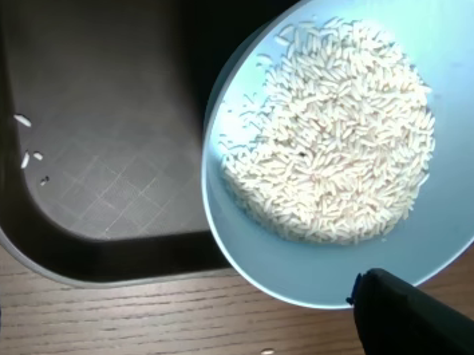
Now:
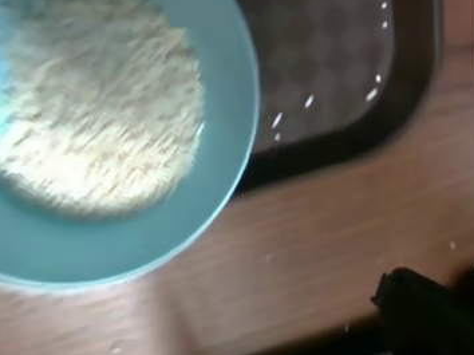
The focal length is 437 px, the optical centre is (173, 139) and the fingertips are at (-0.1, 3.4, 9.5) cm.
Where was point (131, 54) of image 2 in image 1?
[386, 104]
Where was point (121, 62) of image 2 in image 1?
[376, 109]
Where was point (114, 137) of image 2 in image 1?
[358, 174]
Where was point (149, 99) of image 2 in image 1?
[391, 146]
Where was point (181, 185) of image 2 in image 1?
[396, 227]
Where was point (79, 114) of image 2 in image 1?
[330, 149]
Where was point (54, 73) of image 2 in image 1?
[314, 107]
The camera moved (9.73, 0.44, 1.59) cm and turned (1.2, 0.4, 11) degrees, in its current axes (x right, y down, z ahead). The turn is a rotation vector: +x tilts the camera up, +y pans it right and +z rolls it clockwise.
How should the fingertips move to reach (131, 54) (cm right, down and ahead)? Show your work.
Match in image 1: (386, 104)
Lens distortion: small
Corrected for the turn = (386, 104) rotated by (-1.2, -0.4, -11) degrees = (372, 74)
Disparity in x = 372 - 131 = 241 px
Pixels from centre = 372 - 173 = 199 px
Depth = (focal length * move right - pixels from centre * move ahead) / disparity = (437 * 9.73 - 199 * 1.59) / 241 = (4252.01 - 316.41) / 241 = 3935.6 / 241 = 16.3 cm
Right of the camera = (x - centre x) * depth / focal length = (131 - 173) * 16.3 / 437 = -1.6 cm
Down from the camera = (y - centre y) * depth / focal length = (54 - 139) * 16.3 / 437 = -3.2 cm
From the fingertips = (right, down, depth) - fingertips = (-1.6, -3.2, 16.3) - (-0.1, 3.4, 9.5) = (-1.5, -6.6, 6.8) cm
Is that point where the fingertips would close? no
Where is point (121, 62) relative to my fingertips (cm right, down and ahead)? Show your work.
Match in image 1: (376, 109)
Lens distortion: small
Corrected for the turn = (376, 109) rotated by (-1.2, -0.4, -11) degrees = (363, 81)
Disparity in x = 363 - 121 = 242 px
Pixels from centre = 363 - 173 = 190 px
Depth = (focal length * move right - pixels from centre * move ahead) / disparity = (437 * 9.73 - 190 * 1.59) / 242 = (4252.01 - 302.1) / 242 = 3949.91 / 242 = 16.3 cm
Right of the camera = (x - centre x) * depth / focal length = (121 - 173) * 16.3 / 437 = -1.9 cm
Down from the camera = (y - centre y) * depth / focal length = (62 - 139) * 16.3 / 437 = -2.9 cm
From the fingertips = (right, down, depth) - fingertips = (-1.9, -2.9, 16.3) - (-0.1, 3.4, 9.5) = (-1.8, -6.3, 6.8) cm
Is that point where the fingertips would close? no
